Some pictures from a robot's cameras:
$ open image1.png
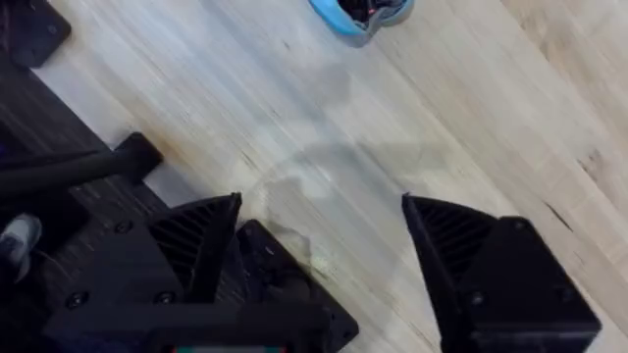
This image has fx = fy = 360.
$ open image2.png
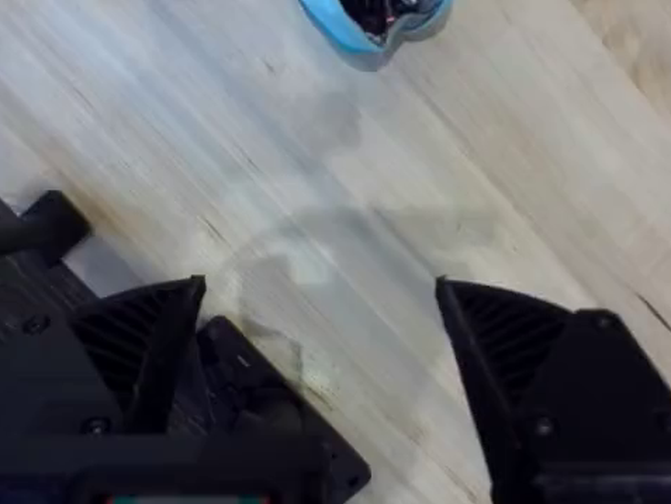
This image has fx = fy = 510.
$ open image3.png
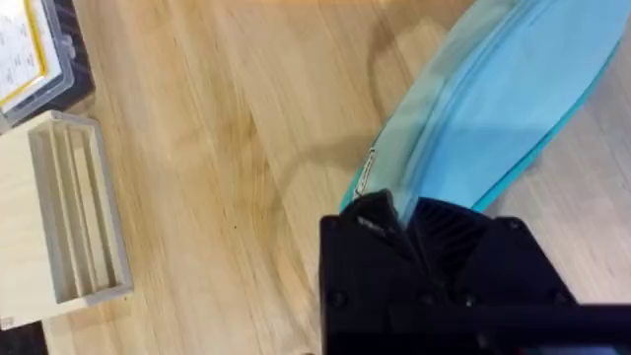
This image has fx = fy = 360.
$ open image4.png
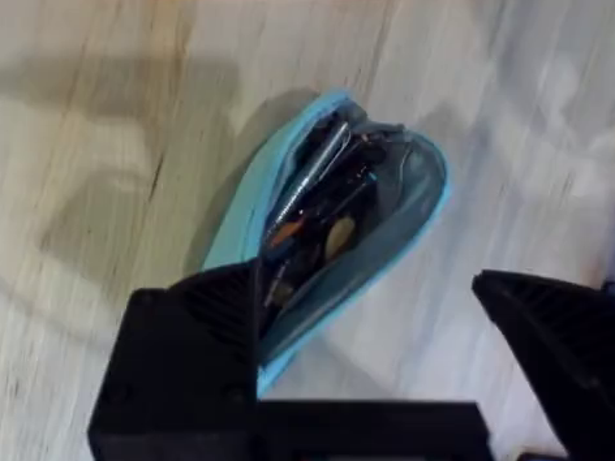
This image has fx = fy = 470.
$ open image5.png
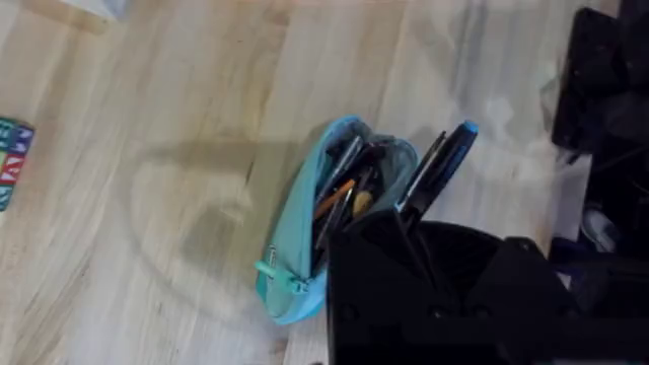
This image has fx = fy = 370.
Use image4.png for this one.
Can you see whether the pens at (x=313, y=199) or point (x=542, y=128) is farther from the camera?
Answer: Point (x=542, y=128)
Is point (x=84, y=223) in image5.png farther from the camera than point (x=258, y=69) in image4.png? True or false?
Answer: True
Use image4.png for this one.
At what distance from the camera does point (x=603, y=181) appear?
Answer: 17.5 inches
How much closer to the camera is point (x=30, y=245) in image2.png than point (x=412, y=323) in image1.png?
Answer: 3.7 inches
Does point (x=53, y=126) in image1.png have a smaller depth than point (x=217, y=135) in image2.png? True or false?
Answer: False
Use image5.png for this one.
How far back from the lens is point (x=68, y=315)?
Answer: 15.3 inches
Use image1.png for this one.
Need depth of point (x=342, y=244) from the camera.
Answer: 17.6 inches
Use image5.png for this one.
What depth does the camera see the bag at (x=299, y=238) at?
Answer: 13.6 inches
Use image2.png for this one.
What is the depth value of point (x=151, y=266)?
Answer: 16.9 inches
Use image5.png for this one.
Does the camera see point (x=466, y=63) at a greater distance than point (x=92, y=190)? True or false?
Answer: True
